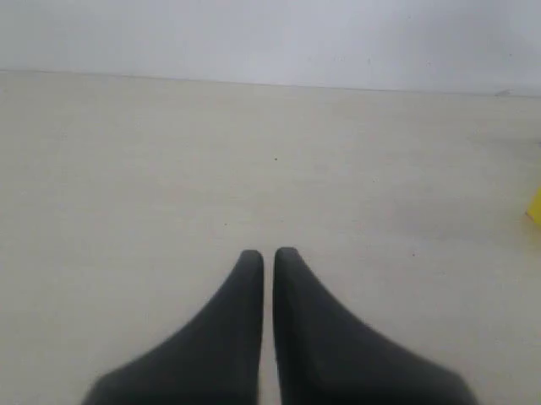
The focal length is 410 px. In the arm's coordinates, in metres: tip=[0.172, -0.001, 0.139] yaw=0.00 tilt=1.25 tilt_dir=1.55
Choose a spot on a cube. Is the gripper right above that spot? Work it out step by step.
Cube: pixel (534, 205)
Spot straight below the gripper: below the image
Gap right in the image: about 0.276 m
Gap up in the image: about 0.243 m
Image right, in the arm's axes = (cos(yaw), sin(yaw)) = (cos(0.00), sin(0.00)) = (1.000, 0.000)
Image up, in the arm's axes = (-sin(yaw), cos(yaw)) = (0.000, 1.000)
Move = gap right * image right + gap up * image up = 0.276 * (1.000, 0.000) + 0.243 * (0.000, 1.000) = (0.276, 0.243) m
Goal = tip + move = (0.172, -0.001) + (0.276, 0.243) = (0.448, 0.242) m
Distance to move = sqrt(0.276^2 + 0.243^2) = 0.368 m
Lined up (within 0.02 m)? 0.368 >= 0.02, so no
